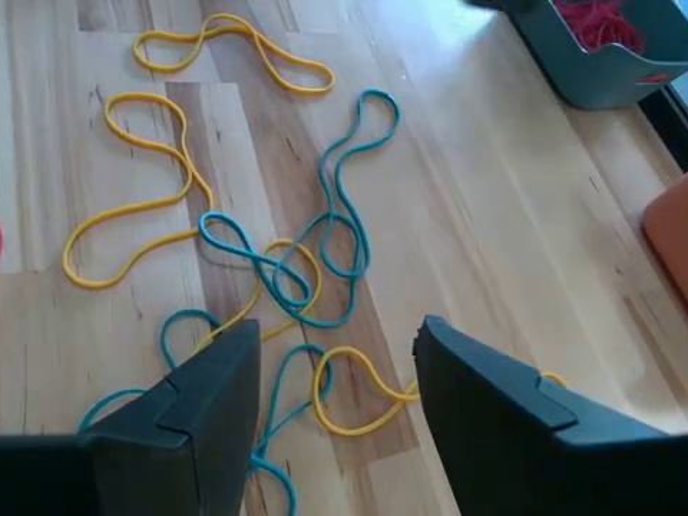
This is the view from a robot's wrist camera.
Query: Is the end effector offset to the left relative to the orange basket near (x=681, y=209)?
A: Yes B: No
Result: A
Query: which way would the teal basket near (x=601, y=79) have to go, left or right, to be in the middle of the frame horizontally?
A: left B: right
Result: A
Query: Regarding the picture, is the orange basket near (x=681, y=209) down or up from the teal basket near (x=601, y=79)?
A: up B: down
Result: B
